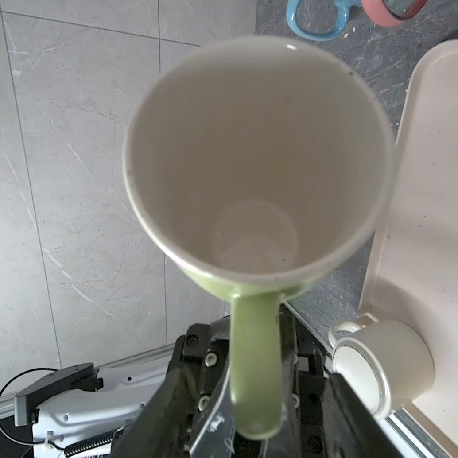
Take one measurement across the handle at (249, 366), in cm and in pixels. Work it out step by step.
Physical span ≈ 1.4 cm
Opposite edges: (229, 366), (281, 366)
Apparent span = 281 − 229 = 52 px
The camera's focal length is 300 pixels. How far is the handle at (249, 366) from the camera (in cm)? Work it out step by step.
Depth = focal length × physical span / apparent span = 300 × 1.4 / 52 = 8.1 cm
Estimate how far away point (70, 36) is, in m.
0.538
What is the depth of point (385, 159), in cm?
8.1
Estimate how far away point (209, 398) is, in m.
0.166
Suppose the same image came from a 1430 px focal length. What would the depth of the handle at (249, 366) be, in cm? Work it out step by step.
Depth = focal length × physical span / apparent span = 1430 × 1.4 / 52 = 38.5 cm
